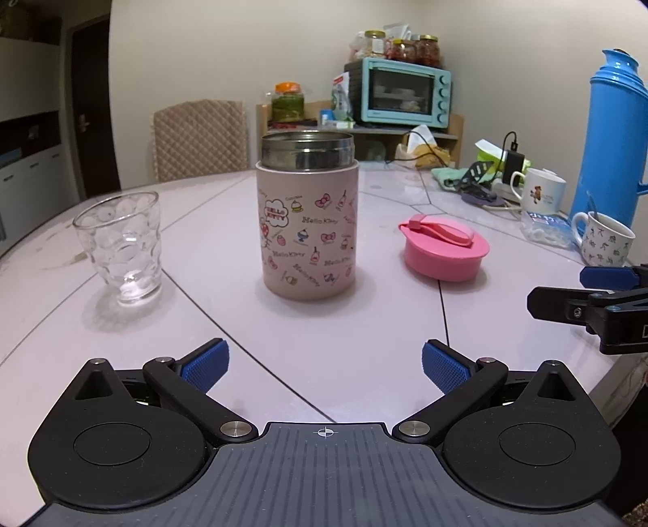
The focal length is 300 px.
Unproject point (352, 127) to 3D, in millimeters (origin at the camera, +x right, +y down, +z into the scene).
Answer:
(104, -569, 1141)

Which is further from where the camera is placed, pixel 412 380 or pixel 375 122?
pixel 375 122

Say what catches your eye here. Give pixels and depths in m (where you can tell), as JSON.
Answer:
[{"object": "tall blue thermos", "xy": [608, 138]}, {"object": "clear dimpled glass", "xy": [122, 247]}, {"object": "pink Hello Kitty bottle", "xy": [309, 227], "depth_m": 0.224}]

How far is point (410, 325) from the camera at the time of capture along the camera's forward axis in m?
0.233

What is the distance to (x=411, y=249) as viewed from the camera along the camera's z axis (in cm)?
28.9

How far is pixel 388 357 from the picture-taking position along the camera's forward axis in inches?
8.05

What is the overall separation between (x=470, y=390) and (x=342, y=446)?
42 millimetres

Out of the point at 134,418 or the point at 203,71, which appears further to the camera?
the point at 203,71

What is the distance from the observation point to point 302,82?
4.058ft

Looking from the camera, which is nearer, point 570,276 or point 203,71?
point 570,276

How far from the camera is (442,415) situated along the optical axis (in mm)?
65

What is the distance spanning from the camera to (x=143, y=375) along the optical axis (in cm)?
8.2

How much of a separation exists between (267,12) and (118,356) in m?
1.515

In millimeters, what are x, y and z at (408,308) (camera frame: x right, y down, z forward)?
(69, 34, 252)

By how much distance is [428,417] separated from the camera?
0.066 m

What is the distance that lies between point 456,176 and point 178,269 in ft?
1.715

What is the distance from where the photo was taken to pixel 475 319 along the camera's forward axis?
9.33 inches

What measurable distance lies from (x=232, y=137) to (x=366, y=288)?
3.786 feet
